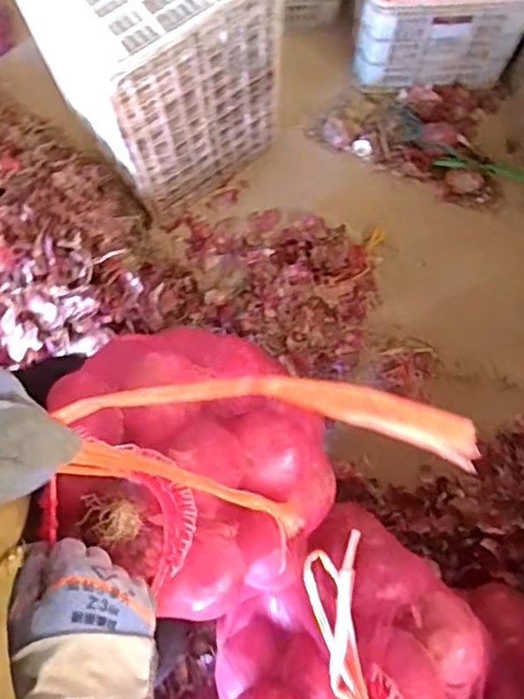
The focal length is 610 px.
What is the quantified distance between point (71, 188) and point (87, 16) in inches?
15.05

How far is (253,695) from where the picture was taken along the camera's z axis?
0.603 m

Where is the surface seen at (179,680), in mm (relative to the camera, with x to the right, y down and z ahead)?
(-152, 600, 1158)

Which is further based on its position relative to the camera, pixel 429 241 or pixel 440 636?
pixel 429 241

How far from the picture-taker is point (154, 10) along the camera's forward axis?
36.61 inches

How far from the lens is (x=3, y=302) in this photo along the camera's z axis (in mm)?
1122

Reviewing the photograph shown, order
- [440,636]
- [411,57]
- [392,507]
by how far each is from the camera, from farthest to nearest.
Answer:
[411,57]
[392,507]
[440,636]

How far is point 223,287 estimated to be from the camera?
1342 millimetres

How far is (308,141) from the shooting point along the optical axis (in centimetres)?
143.6

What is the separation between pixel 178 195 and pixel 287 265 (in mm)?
288

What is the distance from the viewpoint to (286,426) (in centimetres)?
59.7

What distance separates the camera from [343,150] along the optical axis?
142.6 centimetres

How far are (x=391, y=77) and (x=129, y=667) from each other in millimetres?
1401

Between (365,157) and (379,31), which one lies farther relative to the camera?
(365,157)

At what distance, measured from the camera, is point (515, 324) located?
55.42 inches

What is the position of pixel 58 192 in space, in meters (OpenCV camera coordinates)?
(-0.416, -0.321, 1.210)

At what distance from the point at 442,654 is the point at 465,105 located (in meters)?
1.256

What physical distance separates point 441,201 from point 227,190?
0.503m

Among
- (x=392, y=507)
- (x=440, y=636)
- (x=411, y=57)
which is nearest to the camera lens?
(x=440, y=636)

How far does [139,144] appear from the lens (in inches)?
43.00

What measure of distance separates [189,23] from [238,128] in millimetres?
350

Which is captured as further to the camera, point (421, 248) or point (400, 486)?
point (421, 248)

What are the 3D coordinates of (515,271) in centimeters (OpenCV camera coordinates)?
(57.8, -18.0, 141.0)
